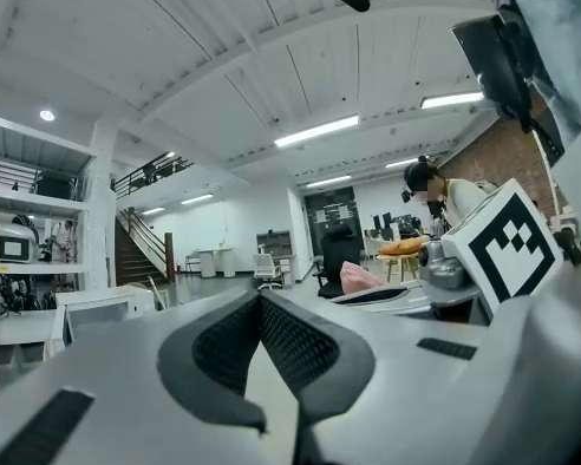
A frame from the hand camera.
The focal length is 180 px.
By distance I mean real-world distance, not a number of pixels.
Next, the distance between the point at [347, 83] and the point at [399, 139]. About 101.5 in.
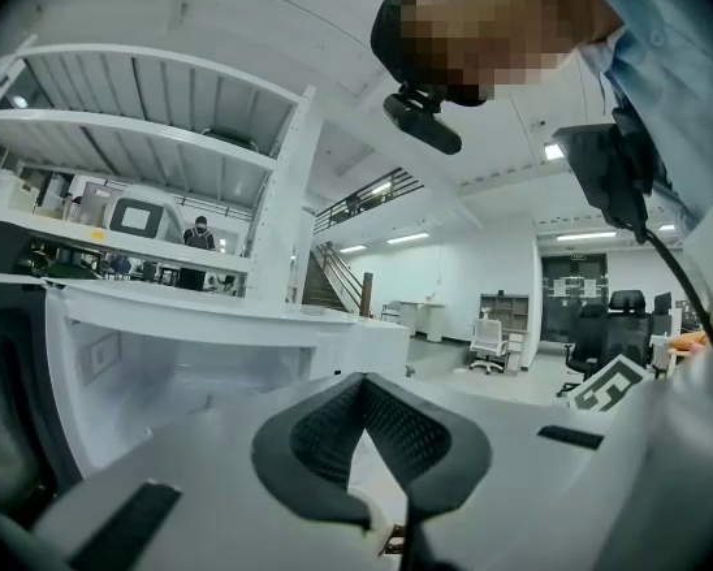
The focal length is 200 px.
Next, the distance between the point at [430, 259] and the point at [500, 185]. About 88.8 in.
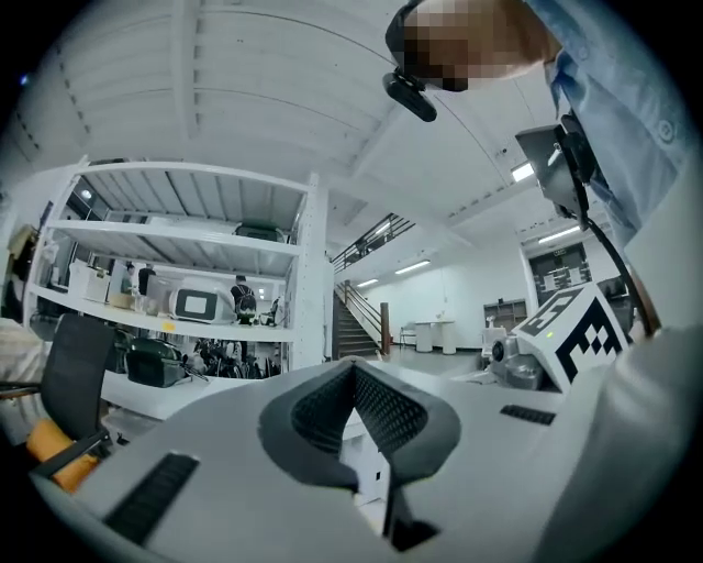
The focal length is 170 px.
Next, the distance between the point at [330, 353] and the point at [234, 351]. About 65.9 in.
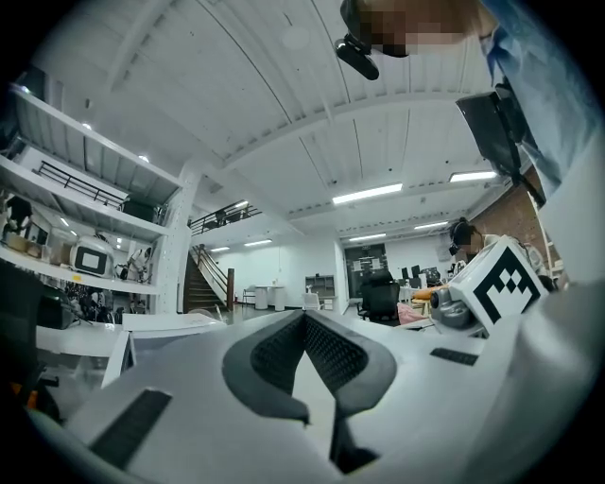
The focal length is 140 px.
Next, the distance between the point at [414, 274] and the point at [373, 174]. About 102.0 in.
